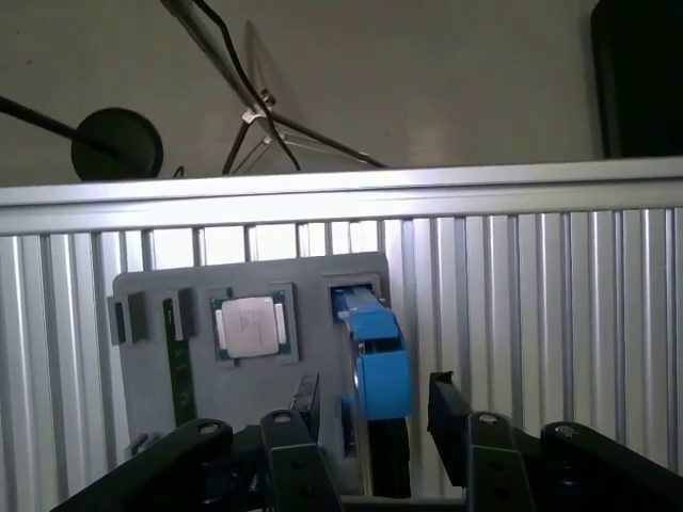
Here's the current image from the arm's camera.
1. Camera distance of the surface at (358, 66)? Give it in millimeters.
1124 millimeters
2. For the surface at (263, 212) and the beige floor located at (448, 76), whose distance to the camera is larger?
the beige floor located at (448, 76)
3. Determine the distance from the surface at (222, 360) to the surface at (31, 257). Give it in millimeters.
170 millimeters
